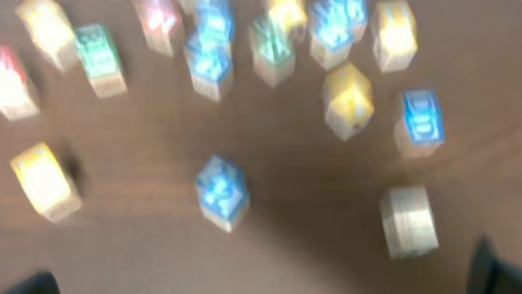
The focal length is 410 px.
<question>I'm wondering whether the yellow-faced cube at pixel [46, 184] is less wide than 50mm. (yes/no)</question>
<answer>Yes</answer>
